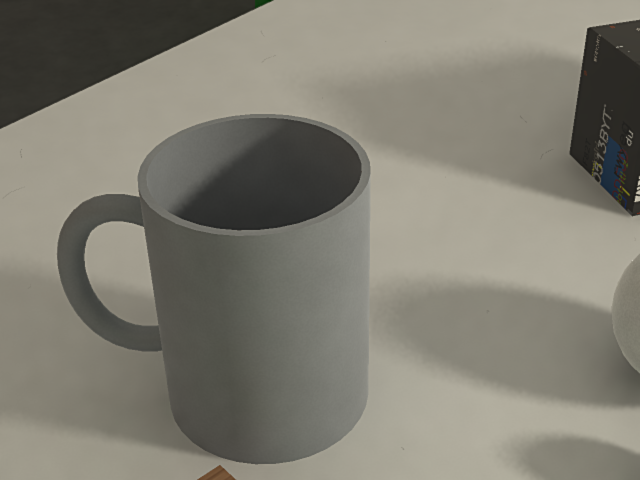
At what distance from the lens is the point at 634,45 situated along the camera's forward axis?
0.481 m

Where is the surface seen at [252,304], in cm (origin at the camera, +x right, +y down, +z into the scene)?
(-2.2, 2.1, 32.4)

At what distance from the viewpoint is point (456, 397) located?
0.394 meters

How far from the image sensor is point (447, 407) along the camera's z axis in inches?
15.33

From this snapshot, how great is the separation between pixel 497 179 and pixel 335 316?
211 mm

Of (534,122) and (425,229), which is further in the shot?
(534,122)

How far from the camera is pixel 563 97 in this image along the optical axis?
0.597 m

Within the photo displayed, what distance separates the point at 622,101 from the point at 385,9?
269 mm

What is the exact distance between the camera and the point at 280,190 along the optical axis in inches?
15.26

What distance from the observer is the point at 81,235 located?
14.09 inches

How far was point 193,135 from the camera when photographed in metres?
0.364

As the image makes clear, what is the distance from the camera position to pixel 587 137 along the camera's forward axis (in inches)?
20.47

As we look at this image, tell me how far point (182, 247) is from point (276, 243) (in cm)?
3.1

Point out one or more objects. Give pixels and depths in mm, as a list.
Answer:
- mug (247, 293): 321 mm

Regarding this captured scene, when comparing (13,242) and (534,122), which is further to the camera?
(534,122)

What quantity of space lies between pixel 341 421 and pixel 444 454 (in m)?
0.040

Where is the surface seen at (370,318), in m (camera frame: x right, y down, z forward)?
(0.022, 0.034, 0.434)

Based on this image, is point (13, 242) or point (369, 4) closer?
point (13, 242)
